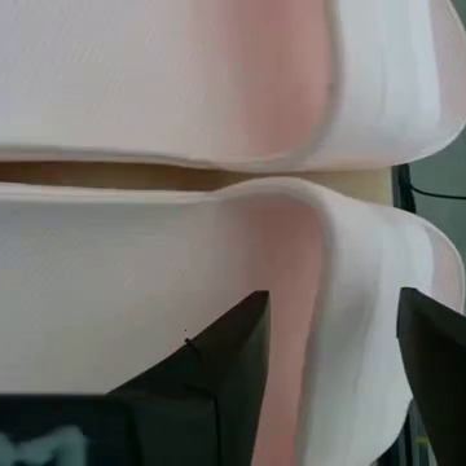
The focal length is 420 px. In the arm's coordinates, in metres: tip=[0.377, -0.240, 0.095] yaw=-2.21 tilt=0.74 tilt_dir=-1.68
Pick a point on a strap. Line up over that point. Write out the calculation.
Strap: pixel (374, 259)
Spot straight below the gripper: (332, 306)
Gap right in the picture: about 0.014 m
Gap up in the picture: about 0.012 m
Picture right, in the arm's axes = (cos(yaw), sin(yaw)) = (cos(-2.21), sin(-2.21)) = (-0.597, -0.803)
Picture up, in the arm's axes = (-sin(yaw), cos(yaw)) = (0.803, -0.597)
Move = gap right * picture right + gap up * picture up = 0.014 * (-0.597, -0.803) + 0.012 * (0.803, -0.597) = (0.001, -0.018) m
Target = tip + move = (0.377, -0.240) + (0.001, -0.018) = (0.378, -0.258) m
Length of the move = sqrt(0.001^2 + (-0.018)^2) = 0.018 m
Lined up before the move (within 0.02 m)? 0.018 < 0.02, so yes
